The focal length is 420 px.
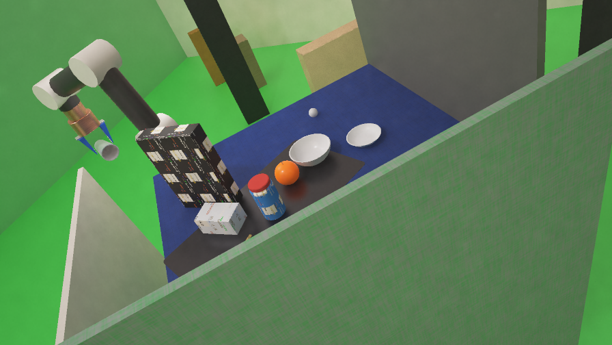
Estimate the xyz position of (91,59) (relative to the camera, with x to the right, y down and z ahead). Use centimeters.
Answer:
(-62.3, -32.8, 121.2)

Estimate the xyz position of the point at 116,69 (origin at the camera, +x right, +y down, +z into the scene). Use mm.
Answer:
(-581, -315, 1281)

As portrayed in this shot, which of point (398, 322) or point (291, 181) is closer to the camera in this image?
point (398, 322)

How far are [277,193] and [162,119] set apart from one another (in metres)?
0.504

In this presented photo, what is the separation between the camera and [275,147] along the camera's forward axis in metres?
1.487

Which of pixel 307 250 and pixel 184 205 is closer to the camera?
pixel 307 250

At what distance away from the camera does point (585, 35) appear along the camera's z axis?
205.1cm

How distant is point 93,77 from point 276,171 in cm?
60.4

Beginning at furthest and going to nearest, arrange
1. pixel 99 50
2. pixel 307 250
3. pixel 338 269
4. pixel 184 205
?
pixel 184 205
pixel 99 50
pixel 338 269
pixel 307 250

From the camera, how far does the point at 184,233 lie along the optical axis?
130.3cm

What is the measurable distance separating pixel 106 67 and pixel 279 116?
631 mm

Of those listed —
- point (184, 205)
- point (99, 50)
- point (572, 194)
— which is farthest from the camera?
point (184, 205)

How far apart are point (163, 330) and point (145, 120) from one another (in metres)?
0.877

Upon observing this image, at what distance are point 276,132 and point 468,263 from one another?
905 mm

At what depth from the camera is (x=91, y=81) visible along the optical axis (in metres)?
1.248

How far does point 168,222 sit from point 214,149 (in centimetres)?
33.2

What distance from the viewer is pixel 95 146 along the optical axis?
1654mm

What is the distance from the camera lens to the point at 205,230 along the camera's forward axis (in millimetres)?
1255

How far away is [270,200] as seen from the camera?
1.162 meters

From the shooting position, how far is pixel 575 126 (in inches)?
28.99

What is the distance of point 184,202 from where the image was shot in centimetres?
138.1

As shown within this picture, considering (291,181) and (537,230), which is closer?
(537,230)

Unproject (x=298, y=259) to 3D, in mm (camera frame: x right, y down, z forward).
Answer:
(-12, 135, 652)
